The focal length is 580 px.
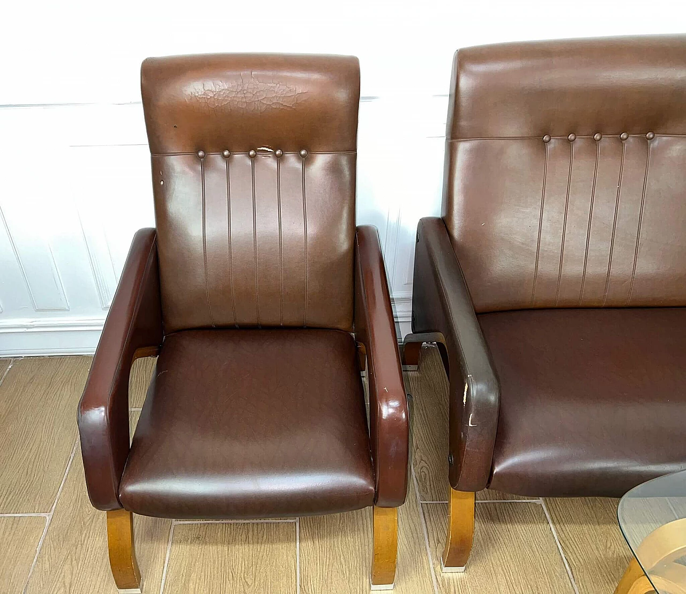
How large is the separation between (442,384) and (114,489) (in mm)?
1035

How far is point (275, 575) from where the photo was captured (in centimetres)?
132

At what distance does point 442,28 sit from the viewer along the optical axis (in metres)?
1.46

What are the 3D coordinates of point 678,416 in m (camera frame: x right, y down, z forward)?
(0.66, 0.24, 1.15)

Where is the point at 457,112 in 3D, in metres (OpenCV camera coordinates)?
(0.26, -0.41, 1.31)

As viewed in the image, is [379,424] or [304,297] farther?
[304,297]

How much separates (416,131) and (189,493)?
40.8 inches

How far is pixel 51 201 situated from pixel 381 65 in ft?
3.15

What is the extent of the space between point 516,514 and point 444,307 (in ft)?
2.00

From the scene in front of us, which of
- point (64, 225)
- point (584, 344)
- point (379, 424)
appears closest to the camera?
point (379, 424)

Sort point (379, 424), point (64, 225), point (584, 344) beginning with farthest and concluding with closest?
point (64, 225) > point (584, 344) > point (379, 424)

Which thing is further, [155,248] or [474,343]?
[155,248]

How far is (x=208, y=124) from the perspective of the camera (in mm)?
1254

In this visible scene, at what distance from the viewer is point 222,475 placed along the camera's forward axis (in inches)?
42.3

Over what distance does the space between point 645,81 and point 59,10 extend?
135 centimetres

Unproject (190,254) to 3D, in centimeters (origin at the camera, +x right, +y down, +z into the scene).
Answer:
(-35, -10, 135)

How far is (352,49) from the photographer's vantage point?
57.5 inches

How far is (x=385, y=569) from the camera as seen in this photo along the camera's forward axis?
1241 millimetres

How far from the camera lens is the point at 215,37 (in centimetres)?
142

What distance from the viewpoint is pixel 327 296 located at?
140 cm

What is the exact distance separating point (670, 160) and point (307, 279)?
2.92 ft

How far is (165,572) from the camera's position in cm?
132

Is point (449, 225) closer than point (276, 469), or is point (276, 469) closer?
point (276, 469)
